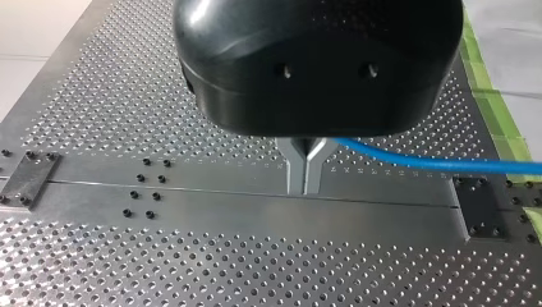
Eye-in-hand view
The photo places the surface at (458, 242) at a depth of 50 cm.
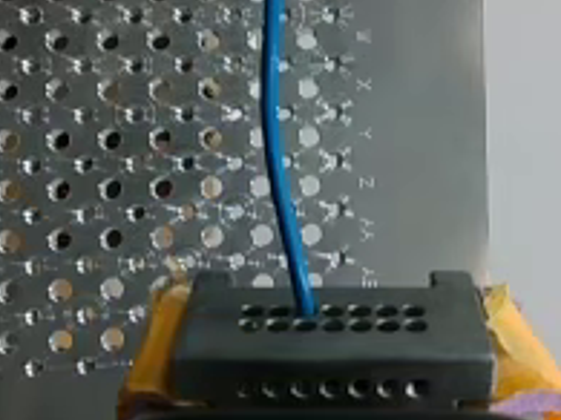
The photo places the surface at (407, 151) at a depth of 35 cm.
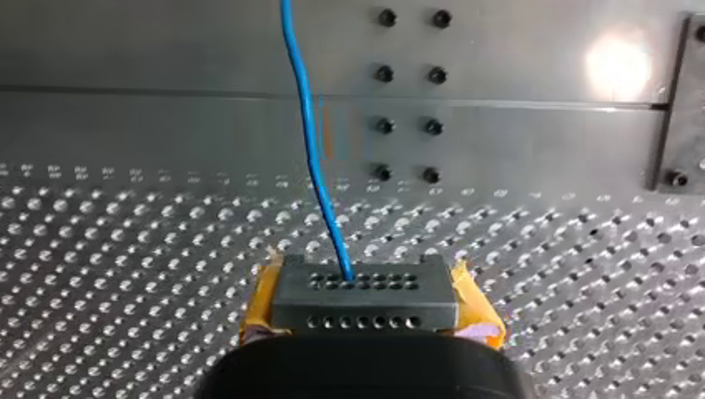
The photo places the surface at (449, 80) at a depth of 29 cm.
